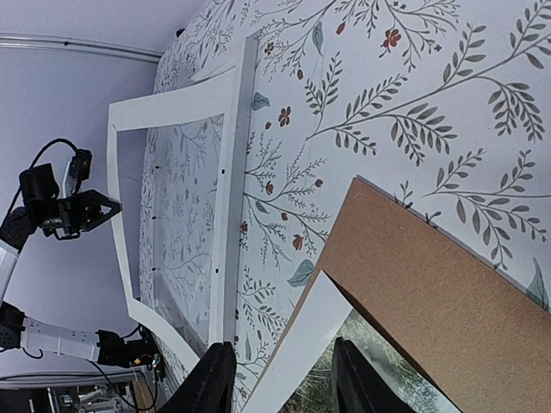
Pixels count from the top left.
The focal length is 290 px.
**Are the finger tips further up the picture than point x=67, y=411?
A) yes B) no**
A

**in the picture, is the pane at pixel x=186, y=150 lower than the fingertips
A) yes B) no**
B

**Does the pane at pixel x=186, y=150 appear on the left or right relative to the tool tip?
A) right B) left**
B

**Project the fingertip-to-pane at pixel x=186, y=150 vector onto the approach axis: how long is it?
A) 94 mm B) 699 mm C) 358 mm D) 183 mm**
C

